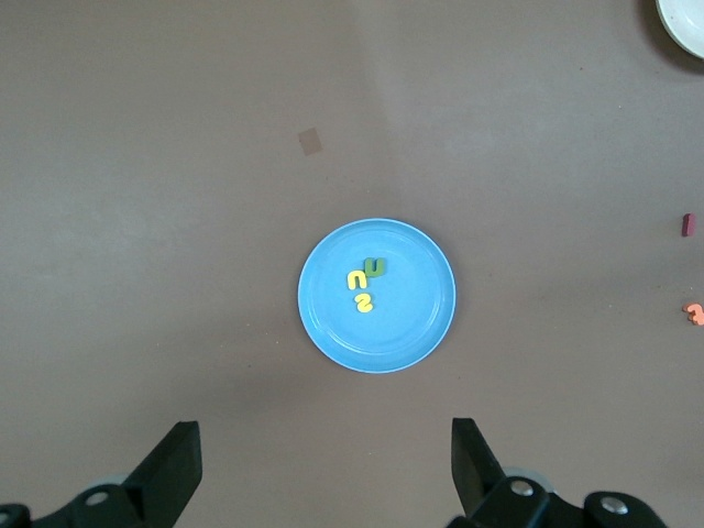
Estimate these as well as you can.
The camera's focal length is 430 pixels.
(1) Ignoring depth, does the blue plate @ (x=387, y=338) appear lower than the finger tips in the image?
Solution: no
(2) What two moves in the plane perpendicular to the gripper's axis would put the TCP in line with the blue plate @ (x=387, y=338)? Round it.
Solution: 0.05 m to the right, then 0.06 m down
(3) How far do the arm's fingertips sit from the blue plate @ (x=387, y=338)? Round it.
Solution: approx. 0.40 m
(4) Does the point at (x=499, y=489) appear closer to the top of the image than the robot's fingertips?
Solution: no
